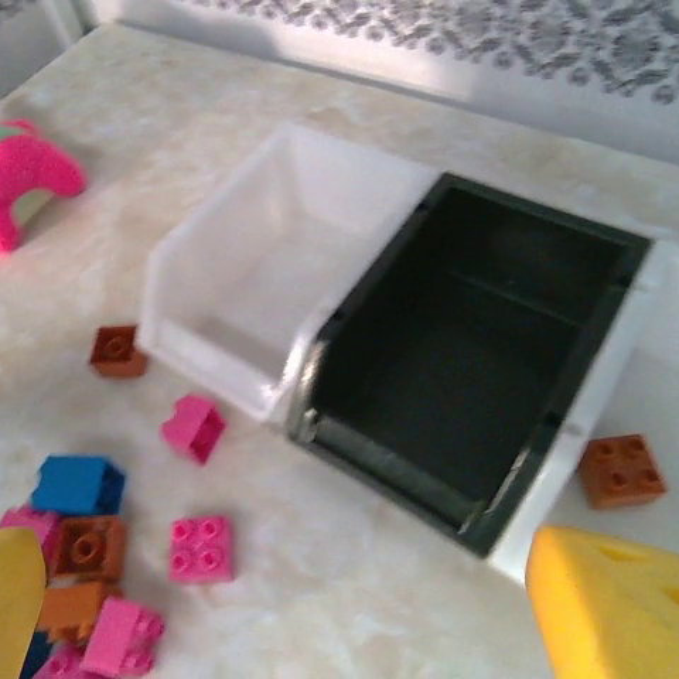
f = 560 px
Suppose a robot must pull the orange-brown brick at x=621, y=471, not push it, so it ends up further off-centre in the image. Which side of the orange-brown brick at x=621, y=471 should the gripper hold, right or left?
Right

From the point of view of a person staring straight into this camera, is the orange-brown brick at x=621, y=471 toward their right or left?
Left

